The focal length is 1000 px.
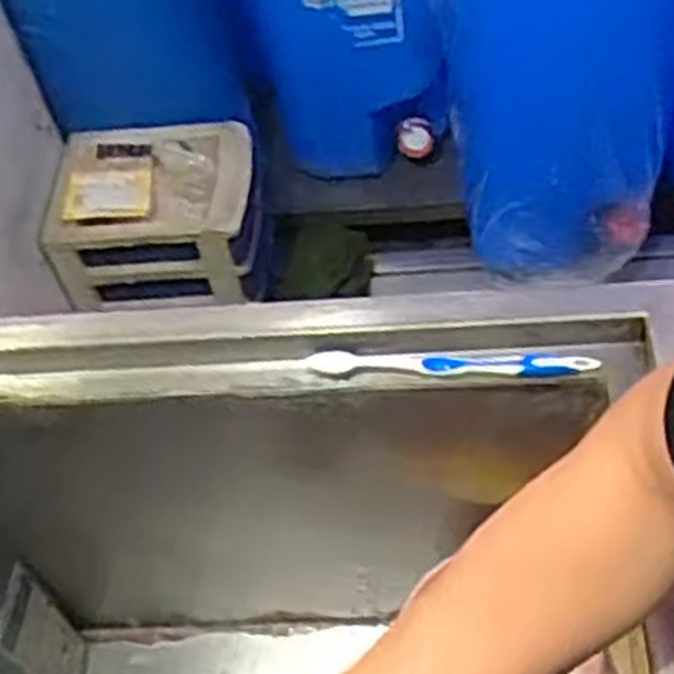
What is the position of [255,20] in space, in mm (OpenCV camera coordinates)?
(-70, -273, 855)

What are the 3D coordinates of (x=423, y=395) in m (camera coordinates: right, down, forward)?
(0.055, 0.037, 0.632)

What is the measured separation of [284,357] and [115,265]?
0.270 m

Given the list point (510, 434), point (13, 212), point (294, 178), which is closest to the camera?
point (510, 434)

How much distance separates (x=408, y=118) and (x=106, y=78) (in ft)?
0.929

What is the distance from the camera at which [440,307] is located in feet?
2.029

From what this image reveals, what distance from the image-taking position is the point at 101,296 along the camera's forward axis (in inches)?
34.29

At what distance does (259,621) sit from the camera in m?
0.934

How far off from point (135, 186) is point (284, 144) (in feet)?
0.568

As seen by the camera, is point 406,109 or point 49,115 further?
point 406,109

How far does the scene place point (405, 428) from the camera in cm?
66.5

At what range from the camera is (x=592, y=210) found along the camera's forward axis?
82.3 centimetres

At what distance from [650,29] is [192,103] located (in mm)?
398

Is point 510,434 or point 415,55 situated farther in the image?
point 415,55

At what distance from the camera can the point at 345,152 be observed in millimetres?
973

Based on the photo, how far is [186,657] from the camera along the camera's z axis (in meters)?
0.924

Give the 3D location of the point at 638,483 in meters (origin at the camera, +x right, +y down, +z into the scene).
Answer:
(0.127, 0.062, 0.415)

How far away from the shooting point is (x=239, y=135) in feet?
2.904

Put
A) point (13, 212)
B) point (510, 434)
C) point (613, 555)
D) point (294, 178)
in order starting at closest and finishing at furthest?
point (613, 555) → point (510, 434) → point (13, 212) → point (294, 178)

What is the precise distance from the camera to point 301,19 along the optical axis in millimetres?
857

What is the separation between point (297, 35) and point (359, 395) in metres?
0.383

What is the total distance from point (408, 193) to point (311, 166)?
0.101m

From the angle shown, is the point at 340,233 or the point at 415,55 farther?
the point at 340,233
